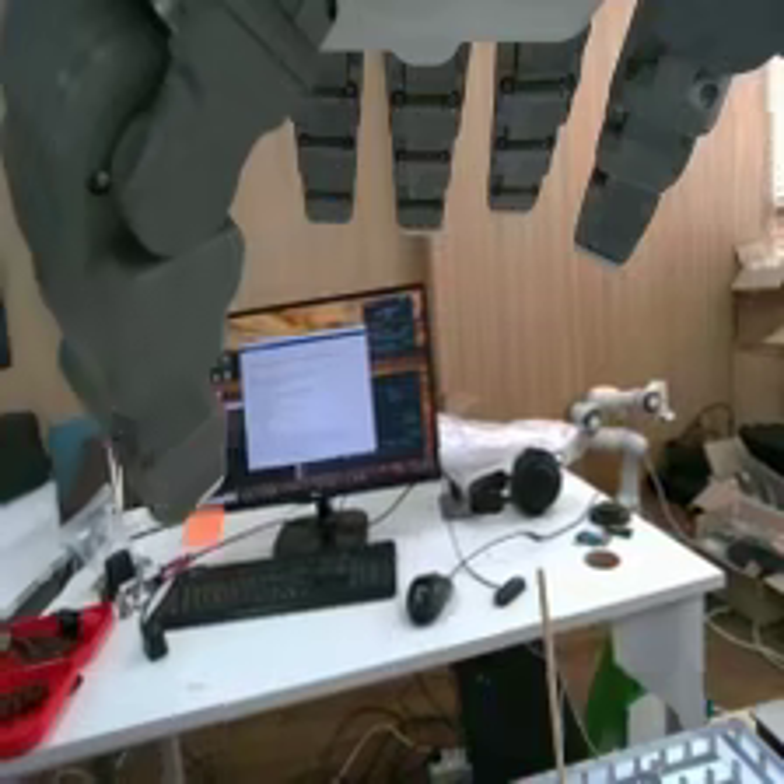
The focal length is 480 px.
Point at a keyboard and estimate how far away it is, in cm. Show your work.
Position in the image: (337, 579)
Endpoints: (163, 602), (392, 570)
Size in pixels = √((392 - 163)² + (602 - 570)²) = 231 px
True size ≈ 42.4 cm
Depth = focal length · true size / size in pixels = 480 · 42.4 / 231 = 88.1 cm
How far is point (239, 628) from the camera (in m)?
0.794
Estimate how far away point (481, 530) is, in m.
0.990
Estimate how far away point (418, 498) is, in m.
1.184
